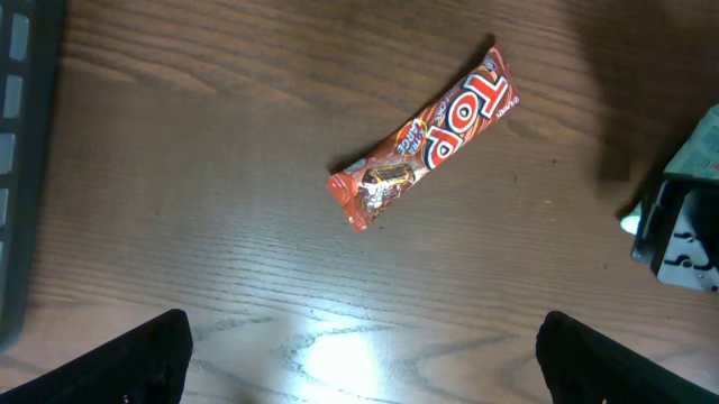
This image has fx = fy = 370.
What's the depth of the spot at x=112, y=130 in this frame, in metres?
0.281

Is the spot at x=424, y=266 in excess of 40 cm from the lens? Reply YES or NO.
NO

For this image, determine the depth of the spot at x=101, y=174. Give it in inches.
11.2

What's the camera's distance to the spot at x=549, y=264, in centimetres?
33.3

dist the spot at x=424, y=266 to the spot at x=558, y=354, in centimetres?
23.8

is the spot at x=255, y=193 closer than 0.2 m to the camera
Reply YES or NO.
NO

